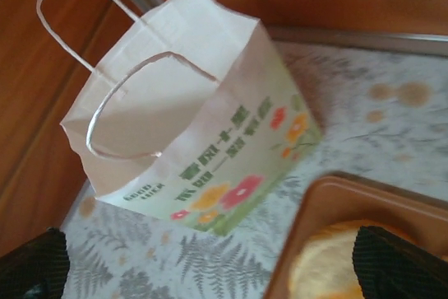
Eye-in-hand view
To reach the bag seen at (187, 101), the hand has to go left.
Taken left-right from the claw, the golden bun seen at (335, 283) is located five inches right.
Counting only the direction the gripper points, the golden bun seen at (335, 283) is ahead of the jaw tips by six inches.
